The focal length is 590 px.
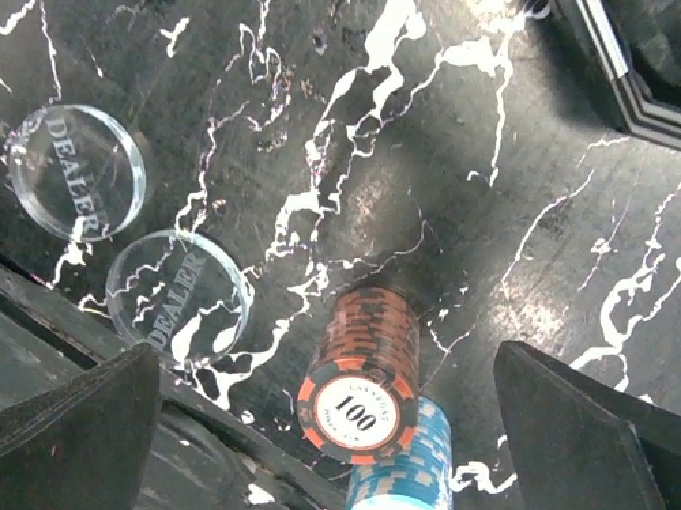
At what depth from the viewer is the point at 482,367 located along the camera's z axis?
250mm

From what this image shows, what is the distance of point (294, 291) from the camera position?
254 millimetres

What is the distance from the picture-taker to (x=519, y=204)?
227 mm

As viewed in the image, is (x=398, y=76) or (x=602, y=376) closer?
(x=398, y=76)

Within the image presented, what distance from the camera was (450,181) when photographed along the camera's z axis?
229 millimetres

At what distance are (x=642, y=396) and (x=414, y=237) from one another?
115 mm

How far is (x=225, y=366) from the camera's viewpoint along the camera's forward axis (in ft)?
0.890

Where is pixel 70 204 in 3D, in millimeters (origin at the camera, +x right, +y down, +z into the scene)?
(-116, -22, 253)

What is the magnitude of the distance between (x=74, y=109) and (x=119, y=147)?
0.077ft

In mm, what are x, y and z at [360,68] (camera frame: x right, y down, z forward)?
(7, -69, 223)

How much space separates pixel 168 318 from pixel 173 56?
0.363ft

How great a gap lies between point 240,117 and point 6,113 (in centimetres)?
10.5

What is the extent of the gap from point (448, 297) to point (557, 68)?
3.74 inches

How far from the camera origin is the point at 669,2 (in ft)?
0.618

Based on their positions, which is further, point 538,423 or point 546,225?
point 546,225

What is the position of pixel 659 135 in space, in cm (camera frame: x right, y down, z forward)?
(8.9, -3.3, 16.5)

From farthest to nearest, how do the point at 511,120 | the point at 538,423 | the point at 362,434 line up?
the point at 511,120, the point at 362,434, the point at 538,423

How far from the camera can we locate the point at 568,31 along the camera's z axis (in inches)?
7.36

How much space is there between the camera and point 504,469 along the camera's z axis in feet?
0.861

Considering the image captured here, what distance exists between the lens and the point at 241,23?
225 mm

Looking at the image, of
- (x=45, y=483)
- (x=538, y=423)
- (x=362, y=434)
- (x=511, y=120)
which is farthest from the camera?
(x=511, y=120)

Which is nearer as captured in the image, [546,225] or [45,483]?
[45,483]
